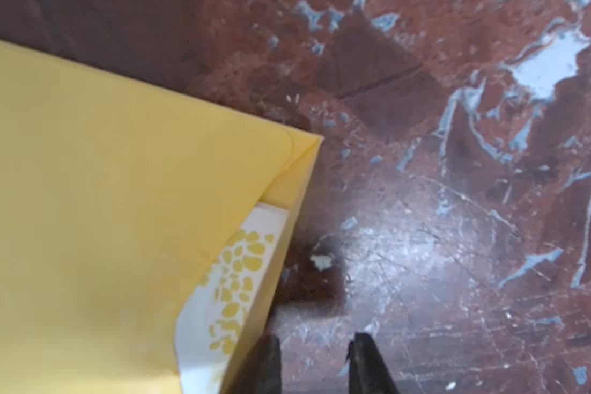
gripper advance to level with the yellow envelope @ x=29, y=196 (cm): 0.6
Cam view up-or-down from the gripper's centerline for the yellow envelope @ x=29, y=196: up
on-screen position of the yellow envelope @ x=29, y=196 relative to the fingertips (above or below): above
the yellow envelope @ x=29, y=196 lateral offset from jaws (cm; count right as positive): -6.5
